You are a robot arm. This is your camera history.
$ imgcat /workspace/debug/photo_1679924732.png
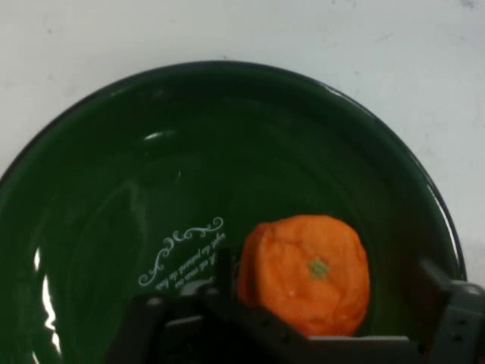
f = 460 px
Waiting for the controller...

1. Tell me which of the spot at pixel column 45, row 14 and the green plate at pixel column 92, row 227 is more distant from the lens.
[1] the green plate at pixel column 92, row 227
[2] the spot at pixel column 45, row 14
[2] the spot at pixel column 45, row 14
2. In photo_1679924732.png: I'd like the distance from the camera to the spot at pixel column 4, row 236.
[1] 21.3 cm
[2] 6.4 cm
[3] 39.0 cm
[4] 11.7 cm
[1] 21.3 cm
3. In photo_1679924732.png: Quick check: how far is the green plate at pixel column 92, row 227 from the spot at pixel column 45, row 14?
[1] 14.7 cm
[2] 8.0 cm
[1] 14.7 cm
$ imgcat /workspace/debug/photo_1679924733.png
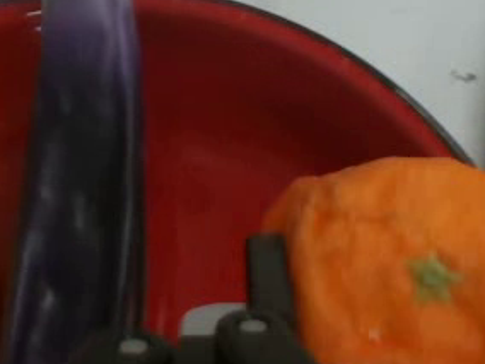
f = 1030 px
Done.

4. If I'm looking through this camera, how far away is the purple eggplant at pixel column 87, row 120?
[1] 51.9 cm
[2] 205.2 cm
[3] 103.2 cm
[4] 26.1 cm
[4] 26.1 cm
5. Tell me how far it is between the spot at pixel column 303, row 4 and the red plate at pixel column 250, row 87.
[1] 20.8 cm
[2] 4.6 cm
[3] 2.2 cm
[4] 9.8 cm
[2] 4.6 cm
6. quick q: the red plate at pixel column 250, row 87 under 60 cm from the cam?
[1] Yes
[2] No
[1] Yes
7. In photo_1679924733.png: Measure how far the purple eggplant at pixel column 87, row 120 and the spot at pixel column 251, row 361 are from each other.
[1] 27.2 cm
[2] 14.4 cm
[2] 14.4 cm
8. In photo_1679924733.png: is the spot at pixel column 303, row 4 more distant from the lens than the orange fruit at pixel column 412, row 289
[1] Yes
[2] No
[1] Yes
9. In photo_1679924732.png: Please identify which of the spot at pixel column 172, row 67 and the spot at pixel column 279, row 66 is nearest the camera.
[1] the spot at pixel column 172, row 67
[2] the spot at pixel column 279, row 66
[1] the spot at pixel column 172, row 67
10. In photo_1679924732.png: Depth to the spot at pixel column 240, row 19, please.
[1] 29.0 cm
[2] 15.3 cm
[1] 29.0 cm
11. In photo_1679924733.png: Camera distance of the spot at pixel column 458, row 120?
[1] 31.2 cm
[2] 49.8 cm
[1] 31.2 cm
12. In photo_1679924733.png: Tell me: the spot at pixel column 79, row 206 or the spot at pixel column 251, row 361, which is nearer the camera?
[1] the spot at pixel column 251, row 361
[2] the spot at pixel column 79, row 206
[1] the spot at pixel column 251, row 361
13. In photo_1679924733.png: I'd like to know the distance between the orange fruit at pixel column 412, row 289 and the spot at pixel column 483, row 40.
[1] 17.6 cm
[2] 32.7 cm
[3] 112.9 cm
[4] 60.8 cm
[1] 17.6 cm
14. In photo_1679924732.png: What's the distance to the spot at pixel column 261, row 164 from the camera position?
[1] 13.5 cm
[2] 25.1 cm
[2] 25.1 cm
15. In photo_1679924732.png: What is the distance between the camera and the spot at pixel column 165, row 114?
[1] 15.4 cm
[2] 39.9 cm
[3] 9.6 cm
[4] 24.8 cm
[4] 24.8 cm
